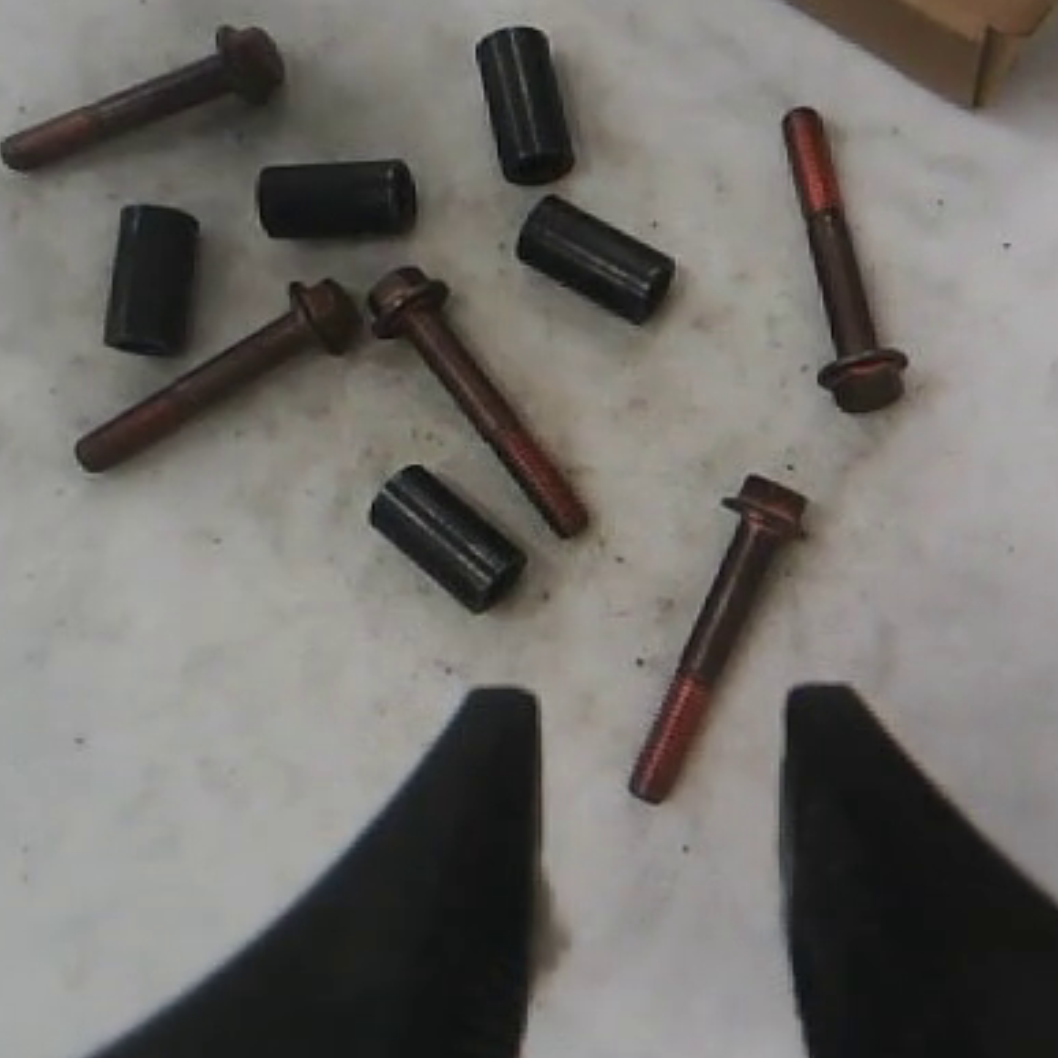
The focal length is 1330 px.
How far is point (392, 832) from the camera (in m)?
0.089
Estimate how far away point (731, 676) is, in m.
0.300
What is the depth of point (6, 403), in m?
0.332
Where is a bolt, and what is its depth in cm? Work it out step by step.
Pixel: (408, 299)
Opposite edges: (384, 280), (572, 486)
Span in the image = √((572 − 384)² + (486 − 280)²) = 279 px
True span ≈ 6.5 cm
Depth = focal length × true span / span in the image = 1330 × 6.5 / 279 = 31.0 cm
